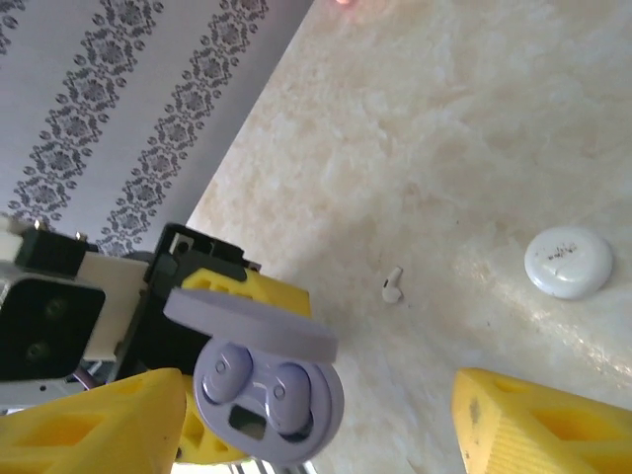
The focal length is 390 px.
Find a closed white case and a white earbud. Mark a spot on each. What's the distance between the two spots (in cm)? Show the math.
Closed white case: at (568, 262), depth ≈ 24.7 cm
White earbud: at (393, 286), depth ≈ 35.0 cm
Difference in the image plane ≈ 9.6 cm
Depth difference = 35.0 − 24.7 = 10.3 cm
Distance = √(difference in the image plane² + depth difference²) = √(9.6² + 10.3²) = 14.1 cm
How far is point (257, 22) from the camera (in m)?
0.625
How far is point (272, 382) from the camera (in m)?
0.129
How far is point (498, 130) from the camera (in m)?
0.328
